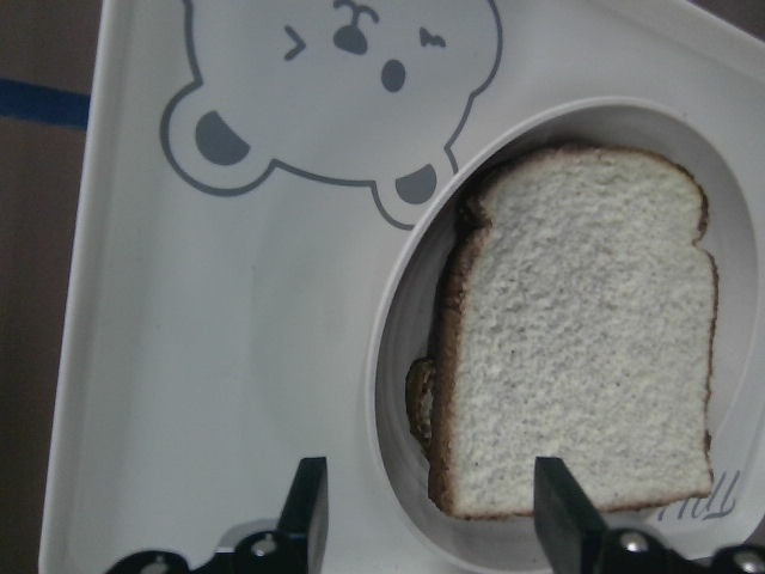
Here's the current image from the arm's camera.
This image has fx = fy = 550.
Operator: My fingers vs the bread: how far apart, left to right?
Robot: It comes to 66mm right.
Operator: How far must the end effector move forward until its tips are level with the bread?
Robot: Approx. 64mm.
